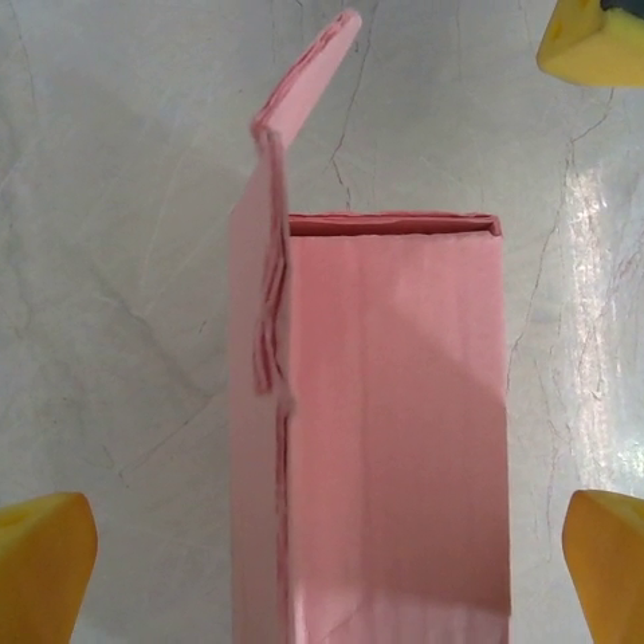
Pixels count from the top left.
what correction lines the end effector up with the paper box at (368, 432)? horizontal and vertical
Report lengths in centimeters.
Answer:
Right: 0.6 cm, up: 2.1 cm.
